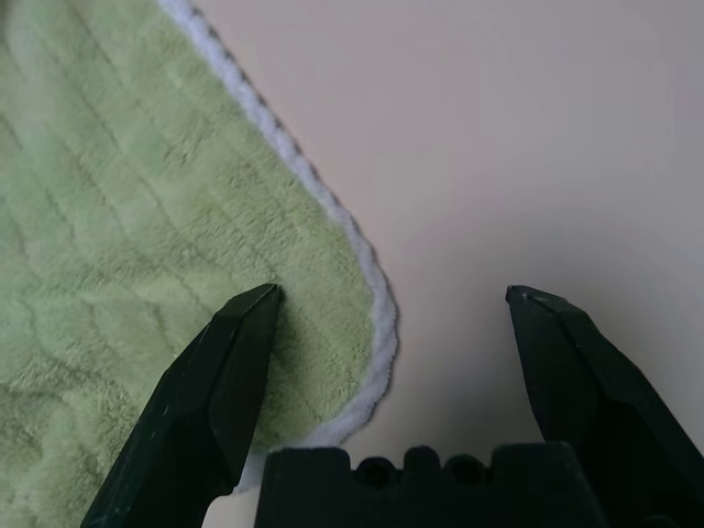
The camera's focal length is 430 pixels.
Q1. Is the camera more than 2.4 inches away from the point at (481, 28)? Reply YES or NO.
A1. YES

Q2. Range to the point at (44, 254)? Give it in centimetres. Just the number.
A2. 13.2

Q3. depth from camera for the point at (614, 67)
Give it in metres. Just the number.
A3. 0.147

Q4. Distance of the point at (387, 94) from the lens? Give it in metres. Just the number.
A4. 0.143

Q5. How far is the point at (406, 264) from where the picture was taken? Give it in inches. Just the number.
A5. 5.2

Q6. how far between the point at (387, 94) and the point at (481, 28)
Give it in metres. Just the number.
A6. 0.042

